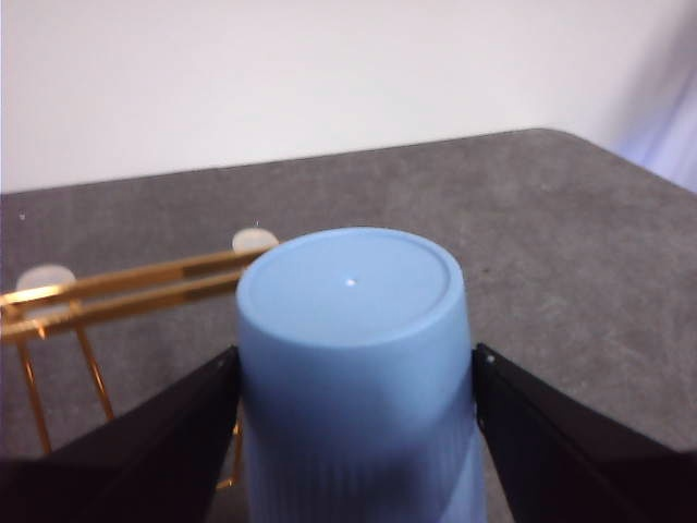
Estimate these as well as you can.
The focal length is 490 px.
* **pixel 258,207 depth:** 21 inches
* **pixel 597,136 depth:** 34 inches
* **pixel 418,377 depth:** 4 inches
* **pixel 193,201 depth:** 21 inches
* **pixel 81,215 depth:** 19 inches
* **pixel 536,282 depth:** 18 inches
